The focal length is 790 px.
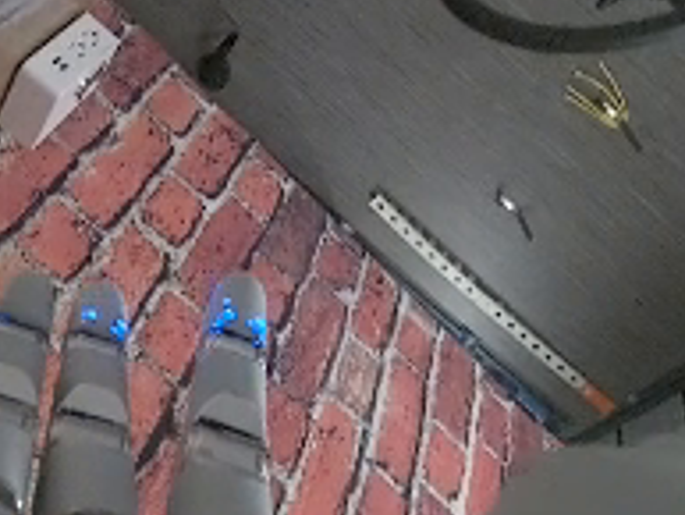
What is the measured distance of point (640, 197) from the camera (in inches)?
84.24

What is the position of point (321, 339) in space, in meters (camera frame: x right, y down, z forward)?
(-0.029, 0.087, 0.901)

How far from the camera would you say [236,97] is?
2.09 m

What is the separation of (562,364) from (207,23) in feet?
4.29

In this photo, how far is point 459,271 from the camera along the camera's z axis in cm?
227.7

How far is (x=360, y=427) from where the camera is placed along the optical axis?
857mm

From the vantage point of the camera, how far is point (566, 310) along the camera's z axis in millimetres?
2304

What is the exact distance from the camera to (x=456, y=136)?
2.10 meters

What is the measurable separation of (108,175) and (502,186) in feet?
4.86

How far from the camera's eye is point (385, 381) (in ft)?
3.09

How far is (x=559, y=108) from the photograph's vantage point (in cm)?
205.4

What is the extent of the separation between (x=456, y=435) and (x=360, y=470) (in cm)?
20.1

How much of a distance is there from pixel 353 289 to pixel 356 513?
29.5 centimetres

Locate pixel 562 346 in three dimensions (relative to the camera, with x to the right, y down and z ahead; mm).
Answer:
(584, 240, 2360)

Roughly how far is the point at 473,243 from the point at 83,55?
1.59 metres

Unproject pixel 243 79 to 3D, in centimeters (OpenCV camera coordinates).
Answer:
(-26.8, -41.4, 206.6)

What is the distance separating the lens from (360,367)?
3.019ft

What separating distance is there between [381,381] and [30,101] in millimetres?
485
